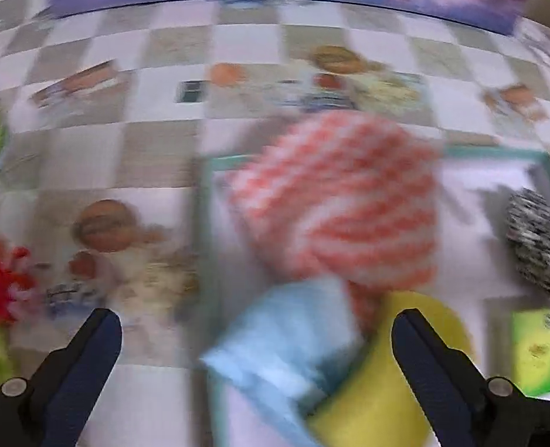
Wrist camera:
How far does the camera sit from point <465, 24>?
Approximately 13.9 in
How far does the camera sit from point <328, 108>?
Approximately 11.0 in
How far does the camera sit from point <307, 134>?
Approximately 8.5 in
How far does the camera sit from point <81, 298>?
Approximately 8.3 in
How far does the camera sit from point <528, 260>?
Approximately 8.4 in
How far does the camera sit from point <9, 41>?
Approximately 12.3 in
